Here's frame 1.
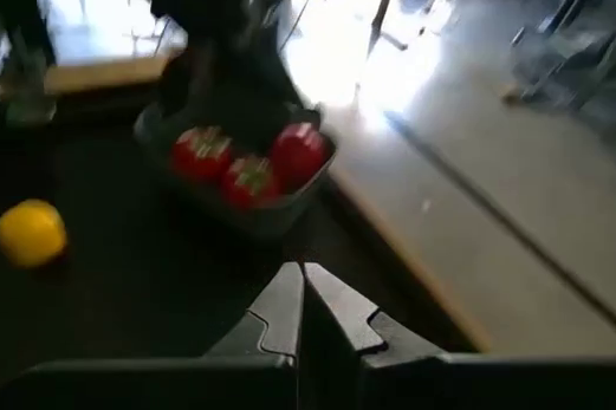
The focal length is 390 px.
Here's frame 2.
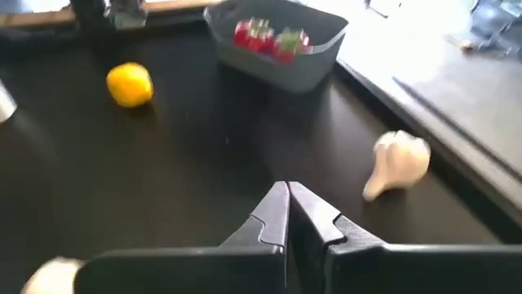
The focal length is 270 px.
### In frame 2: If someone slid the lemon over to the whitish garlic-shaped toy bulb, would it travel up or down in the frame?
Down.

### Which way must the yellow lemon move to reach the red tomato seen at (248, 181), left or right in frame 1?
Right.

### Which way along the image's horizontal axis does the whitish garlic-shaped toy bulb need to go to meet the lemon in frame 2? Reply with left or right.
Left.

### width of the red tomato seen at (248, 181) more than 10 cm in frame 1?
Nope.

